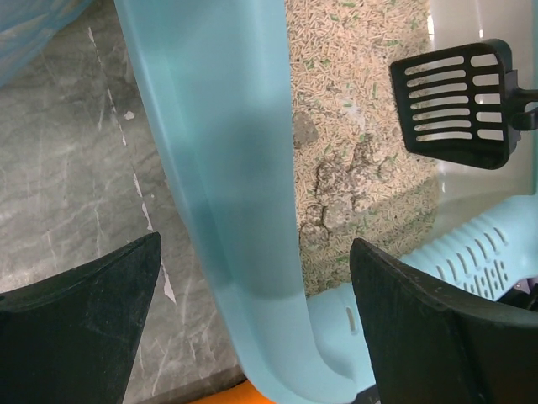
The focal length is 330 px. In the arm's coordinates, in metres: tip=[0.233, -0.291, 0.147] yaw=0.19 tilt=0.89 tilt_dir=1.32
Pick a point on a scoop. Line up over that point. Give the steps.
Scoop: pixel (458, 105)
Going straight down, the gripper lands at: (240, 236)
Gap right in the image ≈ 0.216 m
Gap up in the image ≈ 0.091 m
Image right, in the arm's axes = (cos(yaw), sin(yaw)) = (cos(0.19), sin(0.19)) = (0.982, 0.189)
Image up, in the arm's axes = (-sin(yaw), cos(yaw)) = (-0.189, 0.982)
Move = gap right × image right + gap up × image up = 0.216 × (0.982, 0.189) + 0.091 × (-0.189, 0.982) = (0.195, 0.130) m
New position = tip + move = (0.233, -0.291) + (0.195, 0.130) = (0.428, -0.161) m
Distance to move = √(0.195² + 0.130²) = 0.234 m
Lined up to begin with (within 0.02 m)? 0.234 ≥ 0.02, so no
